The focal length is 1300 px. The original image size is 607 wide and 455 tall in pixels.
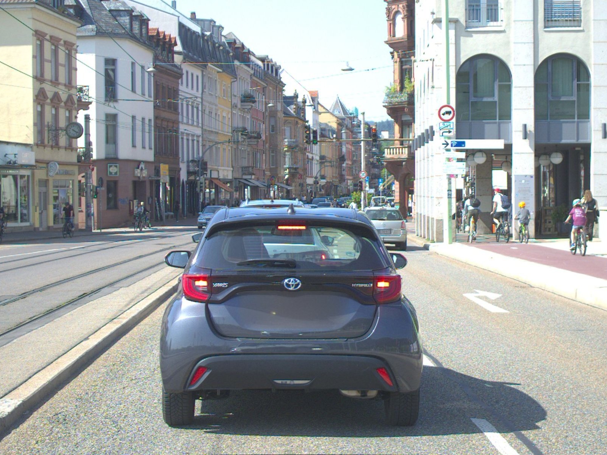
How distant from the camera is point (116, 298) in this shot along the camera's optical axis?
19555 mm

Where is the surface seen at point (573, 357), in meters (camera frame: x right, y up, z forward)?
(2.72, -1.31, 13.15)

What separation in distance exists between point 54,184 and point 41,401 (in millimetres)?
62388

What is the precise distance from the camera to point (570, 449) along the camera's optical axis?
27.2ft

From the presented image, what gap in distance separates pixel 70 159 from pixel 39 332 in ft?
194

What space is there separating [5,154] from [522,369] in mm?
53821

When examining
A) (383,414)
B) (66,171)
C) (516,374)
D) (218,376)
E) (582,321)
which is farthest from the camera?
(66,171)

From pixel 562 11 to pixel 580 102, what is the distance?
3.35 meters

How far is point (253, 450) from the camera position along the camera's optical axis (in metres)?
8.05

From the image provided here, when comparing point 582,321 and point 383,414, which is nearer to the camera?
point 383,414

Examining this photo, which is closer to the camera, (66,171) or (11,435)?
(11,435)

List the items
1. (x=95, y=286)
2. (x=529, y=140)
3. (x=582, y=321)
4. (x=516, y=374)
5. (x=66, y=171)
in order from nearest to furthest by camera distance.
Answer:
(x=516, y=374), (x=582, y=321), (x=95, y=286), (x=529, y=140), (x=66, y=171)

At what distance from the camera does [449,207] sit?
47.4 metres

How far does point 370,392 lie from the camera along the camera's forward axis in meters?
8.33

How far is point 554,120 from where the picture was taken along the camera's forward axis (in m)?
47.4

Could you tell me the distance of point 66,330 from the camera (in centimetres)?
1453

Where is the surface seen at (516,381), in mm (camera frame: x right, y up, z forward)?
(1862, -1339, 11367)

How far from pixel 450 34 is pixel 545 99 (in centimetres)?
417

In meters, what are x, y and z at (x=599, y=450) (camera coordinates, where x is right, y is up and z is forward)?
(1.87, -1.40, 8.24)

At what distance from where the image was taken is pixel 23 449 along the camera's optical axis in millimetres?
7960

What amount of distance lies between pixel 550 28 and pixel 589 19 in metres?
1.46

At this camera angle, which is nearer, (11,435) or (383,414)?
(11,435)

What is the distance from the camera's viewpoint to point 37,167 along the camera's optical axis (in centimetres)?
6547
